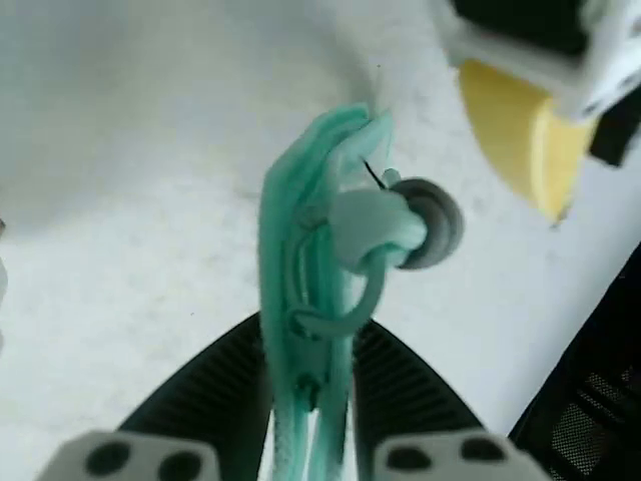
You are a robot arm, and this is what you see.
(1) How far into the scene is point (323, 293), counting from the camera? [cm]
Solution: 11.4 centimeters.
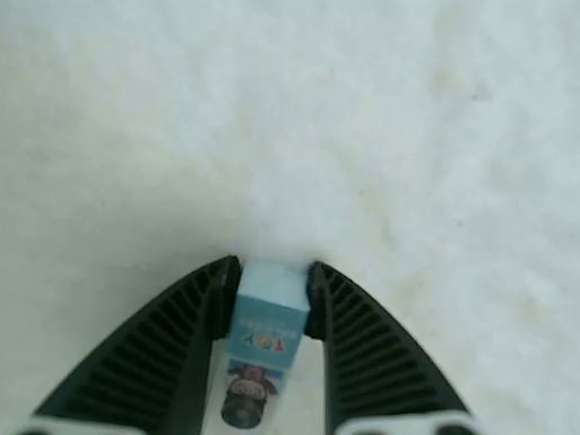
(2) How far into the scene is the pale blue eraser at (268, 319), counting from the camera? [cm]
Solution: 12.1 centimeters.
